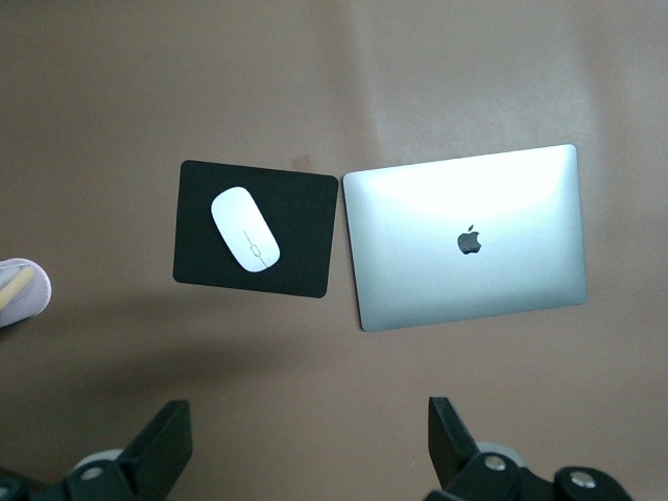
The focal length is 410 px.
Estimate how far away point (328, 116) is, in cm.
51.6
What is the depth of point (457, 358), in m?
0.55
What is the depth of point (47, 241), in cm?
53.3
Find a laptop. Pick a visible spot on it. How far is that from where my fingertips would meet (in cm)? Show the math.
Where the fingertips would meet: at (311, 407), depth ≈ 16.4 cm
Laptop: at (462, 239), depth ≈ 52.5 cm
Ahead = object depth - fingertip depth = 52.5 - 16.4 = 36.1 cm
Right of the fingertips ≈ 17.3 cm
Down from the fingertips ≈ -8.2 cm
Total distance = √(ahead² + right² + down²) = √(36.1² + 17.3² + (-8.2)²) = 40.9 cm
